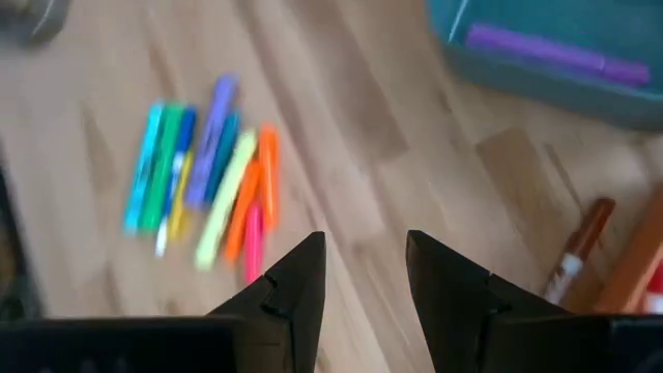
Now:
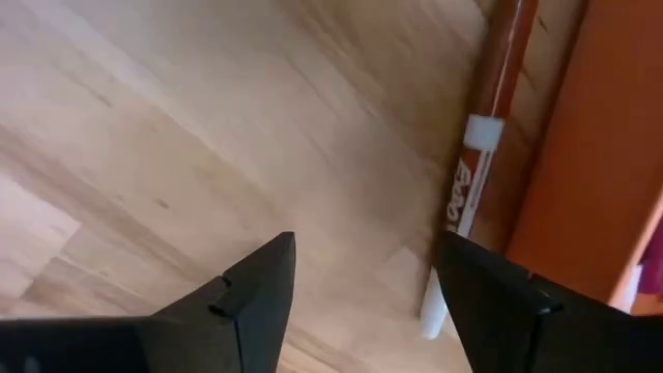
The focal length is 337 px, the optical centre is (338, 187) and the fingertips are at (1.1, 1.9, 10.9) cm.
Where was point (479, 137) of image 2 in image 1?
[568, 264]
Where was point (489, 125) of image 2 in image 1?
[574, 261]
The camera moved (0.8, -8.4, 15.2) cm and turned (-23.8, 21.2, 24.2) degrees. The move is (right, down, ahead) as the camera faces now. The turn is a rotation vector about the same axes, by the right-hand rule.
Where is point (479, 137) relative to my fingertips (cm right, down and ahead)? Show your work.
Match in image 1: (568, 264)
Lens distortion: small
Without the rotation = (568, 264) rotated by (23.8, -21.2, -24.2) degrees = (405, 58)
Disparity in y = 58 − 137 = -79 px
Pixels from centre = 58 − 187 = -129 px
Depth = (focal length × move down − pixels from centre × move ahead) ÷ disparity = (337 × (-8.4) − (-129) × 15.2) ÷ (-79) = (-2830.8 − (-1960.8)) ÷ (-79) = -870 ÷ (-79) = 11.0 cm
Right of the camera = (x − centre x) × depth ÷ focal length = (479 − 338) × 11.0 ÷ 337 = 4.6 cm
Down from the camera = (y − centre y) × depth ÷ focal length = (137 − 187) × 11.0 ÷ 337 = -1.6 cm
From the fingertips = (right, down, depth) − fingertips = (4.6, -1.6, 11.0) − (1.1, 1.9, 10.9) = (3.5, -3.5, 0.1) cm
Between the fingers? no
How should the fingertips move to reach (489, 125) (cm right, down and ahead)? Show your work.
Match in image 1: (574, 261)
Lens distortion: small
Without the rotation = (574, 261) rotated by (23.8, -21.2, -24.2) degrees = (409, 53)
Disparity in x = 409 − 489 = -80 px
Pixels from centre = 409 − 338 = 71 px
Depth = (focal length × move right − pixels from centre × move ahead) ÷ disparity = (337 × 0.8 − 71 × 15.2) ÷ (-80) = (269.6 − 1079.2) ÷ (-80) = -809.6 ÷ (-80) = 10.1 cm
Right of the camera = (x − centre x) × depth ÷ focal length = (489 − 338) × 10.1 ÷ 337 = 4.5 cm
Down from the camera = (y − centre y) × depth ÷ focal length = (125 − 187) × 10.1 ÷ 337 = -1.9 cm
From the fingertips = (right, down, depth) − fingertips = (4.5, -1.9, 10.1) − (1.1, 1.9, 10.9) = (3.4, -3.8, -0.8) cm
Between the fingers? no
